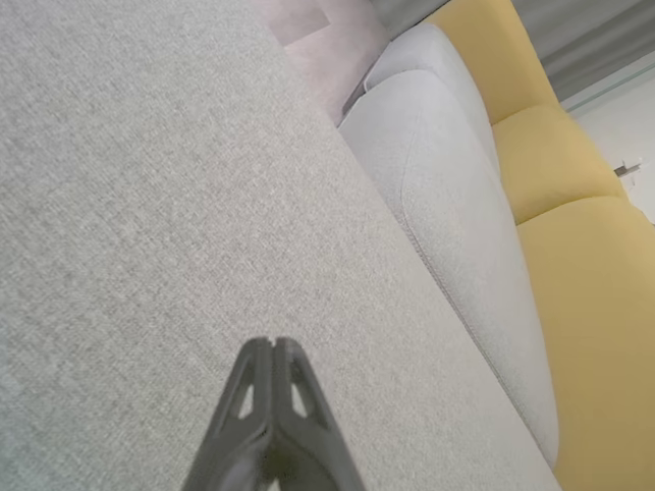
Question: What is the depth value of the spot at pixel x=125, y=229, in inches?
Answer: about 6.5 inches

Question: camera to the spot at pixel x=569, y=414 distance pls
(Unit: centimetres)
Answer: about 94.6 centimetres

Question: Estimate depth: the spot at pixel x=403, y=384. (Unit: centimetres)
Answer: about 28.3 centimetres

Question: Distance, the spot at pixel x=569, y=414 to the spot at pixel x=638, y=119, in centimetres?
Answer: about 227.6 centimetres

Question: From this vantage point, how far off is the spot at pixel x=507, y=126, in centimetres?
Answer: about 266.9 centimetres

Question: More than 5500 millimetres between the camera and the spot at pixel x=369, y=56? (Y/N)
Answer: N

